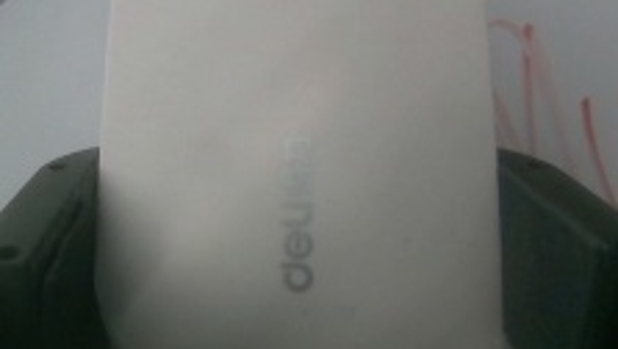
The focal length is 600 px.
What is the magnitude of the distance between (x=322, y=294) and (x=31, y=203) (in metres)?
0.043

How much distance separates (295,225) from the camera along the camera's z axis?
9.0 cm

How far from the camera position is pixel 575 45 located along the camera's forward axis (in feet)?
0.424

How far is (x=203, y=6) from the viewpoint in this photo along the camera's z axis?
0.092 metres

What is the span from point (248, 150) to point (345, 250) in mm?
20

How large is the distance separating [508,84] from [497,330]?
56mm

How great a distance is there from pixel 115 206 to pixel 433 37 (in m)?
0.055

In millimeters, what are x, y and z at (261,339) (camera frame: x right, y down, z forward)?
(-7, 24, 88)

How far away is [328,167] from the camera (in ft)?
0.299

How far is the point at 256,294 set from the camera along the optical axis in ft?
0.289

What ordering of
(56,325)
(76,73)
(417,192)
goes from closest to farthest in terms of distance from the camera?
1. (56,325)
2. (417,192)
3. (76,73)

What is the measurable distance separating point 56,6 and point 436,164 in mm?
88

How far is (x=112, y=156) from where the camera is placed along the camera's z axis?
88mm

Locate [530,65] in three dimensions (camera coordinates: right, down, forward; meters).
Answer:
(0.045, -0.022, 0.128)

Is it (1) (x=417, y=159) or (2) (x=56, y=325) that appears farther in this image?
(1) (x=417, y=159)

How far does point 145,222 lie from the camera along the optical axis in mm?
88

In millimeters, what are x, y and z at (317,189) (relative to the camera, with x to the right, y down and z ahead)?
(1, 2, 90)

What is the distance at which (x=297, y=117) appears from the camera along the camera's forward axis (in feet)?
0.300

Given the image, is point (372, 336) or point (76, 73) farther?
point (76, 73)

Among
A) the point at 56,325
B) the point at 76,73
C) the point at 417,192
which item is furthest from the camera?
the point at 76,73

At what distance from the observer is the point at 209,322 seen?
0.286ft
